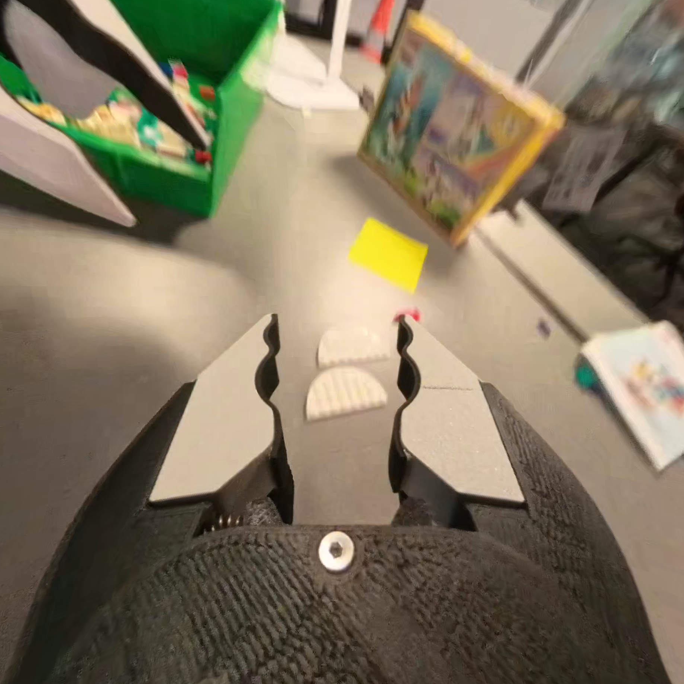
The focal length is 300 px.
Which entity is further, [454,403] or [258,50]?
[258,50]

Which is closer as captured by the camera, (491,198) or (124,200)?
(124,200)

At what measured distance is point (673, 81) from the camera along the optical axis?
4.091m

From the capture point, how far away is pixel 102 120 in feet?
0.895

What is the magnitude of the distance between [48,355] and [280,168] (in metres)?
0.288

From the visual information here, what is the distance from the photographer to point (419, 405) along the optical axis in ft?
0.276

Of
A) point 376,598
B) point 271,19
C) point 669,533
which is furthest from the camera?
point 271,19

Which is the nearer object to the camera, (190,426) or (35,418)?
(190,426)

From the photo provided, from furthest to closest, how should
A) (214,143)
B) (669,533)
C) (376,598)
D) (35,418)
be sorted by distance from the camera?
1. (669,533)
2. (214,143)
3. (35,418)
4. (376,598)

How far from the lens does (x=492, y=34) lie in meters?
3.156

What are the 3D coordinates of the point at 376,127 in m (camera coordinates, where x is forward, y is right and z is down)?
(0.384, 0.044, -0.275)

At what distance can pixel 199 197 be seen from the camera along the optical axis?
242mm

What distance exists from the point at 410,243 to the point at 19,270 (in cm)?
34.0

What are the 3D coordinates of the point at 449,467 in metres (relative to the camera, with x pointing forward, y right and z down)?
(0.067, 0.024, 0.028)

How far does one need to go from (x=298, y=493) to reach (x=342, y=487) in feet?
0.093

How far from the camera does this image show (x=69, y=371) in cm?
17.6

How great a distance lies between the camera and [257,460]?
0.069m

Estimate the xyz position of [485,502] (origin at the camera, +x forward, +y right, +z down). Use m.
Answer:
(0.061, 0.029, 0.033)

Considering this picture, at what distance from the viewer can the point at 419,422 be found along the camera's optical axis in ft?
0.258

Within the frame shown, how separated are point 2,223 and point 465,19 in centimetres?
430.7

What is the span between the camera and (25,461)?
14.9 centimetres

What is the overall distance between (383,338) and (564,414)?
18.8 centimetres

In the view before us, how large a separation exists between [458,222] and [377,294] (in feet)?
0.515
